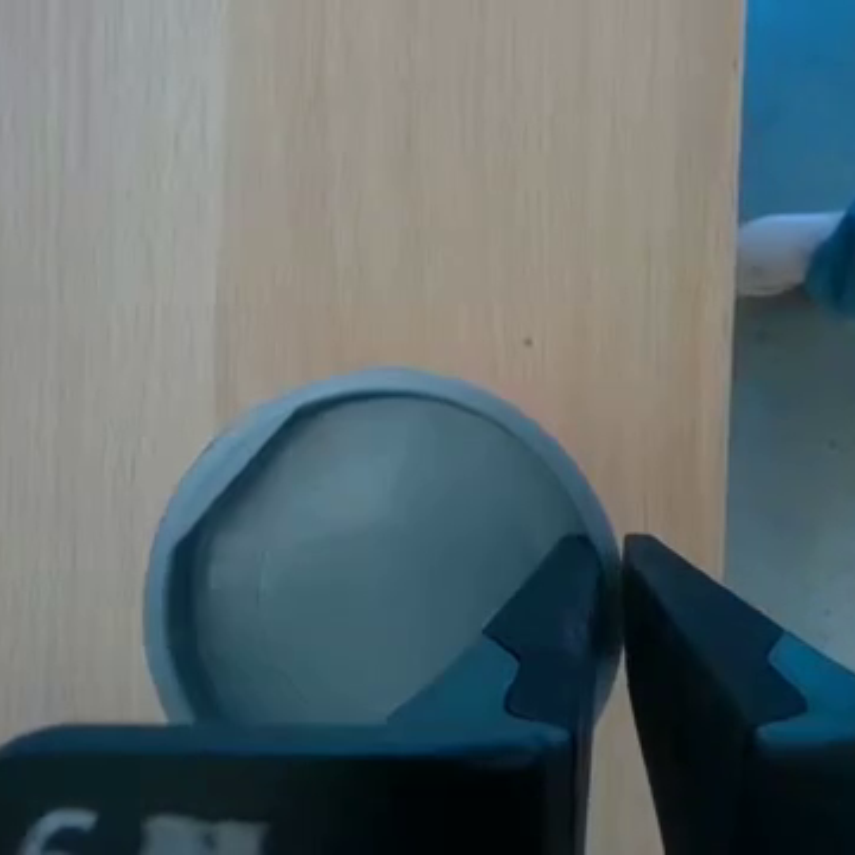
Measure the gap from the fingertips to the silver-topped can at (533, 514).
1.3 cm
